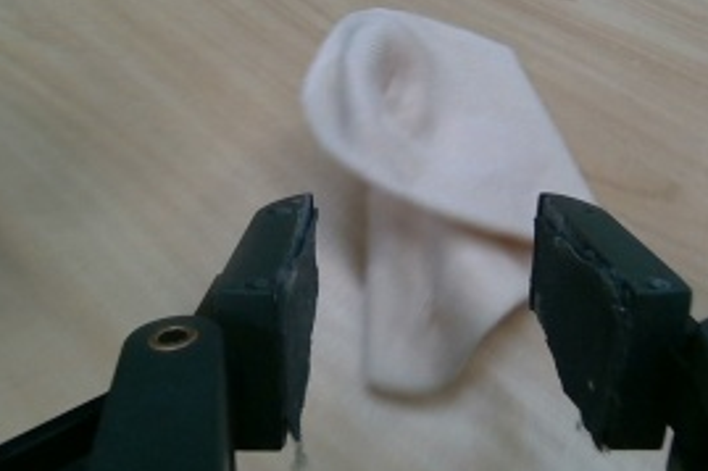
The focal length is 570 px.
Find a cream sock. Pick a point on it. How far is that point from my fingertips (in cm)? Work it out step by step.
Where the fingertips would meet: at (425, 243), depth ≈ 11.2 cm
Cream sock: at (430, 119), depth ≈ 16.0 cm
Ahead = object depth - fingertip depth = 16.0 - 11.2 = 4.8 cm
Right of the fingertips ≈ 0.5 cm
Down from the fingertips ≈ -3.2 cm
Straight-line distance = √(ahead² + right² + down²) = √(4.8² + 0.5² + (-3.2)²) = 5.8 cm
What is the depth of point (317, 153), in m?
0.188
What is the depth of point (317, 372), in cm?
14.8
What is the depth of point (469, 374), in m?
0.145
